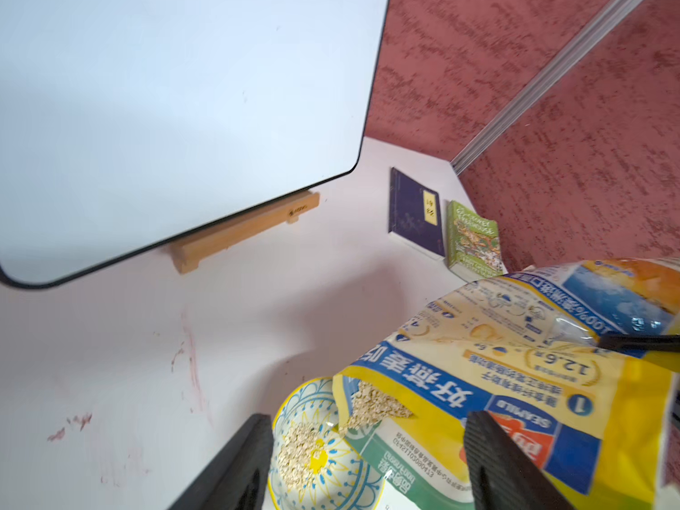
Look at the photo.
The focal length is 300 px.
the depth at pixel (594, 246)? Use millimeters.
Answer:
About 636 mm.
Pixel (50, 213) or pixel (604, 447), which one's closer?
Answer:
The nearer one is pixel (604, 447).
Camera distance of pixel (457, 68)? Use millimeters.
Answer:
Roughly 621 mm from the viewpoint.
What's the straight distance from pixel (452, 243) over to pixel (50, 213)? Use millimeters.
Answer:
Just about 592 mm.
Pixel (452, 243) or pixel (55, 429), which one's closer?
Answer:
Pixel (55, 429) is in front.
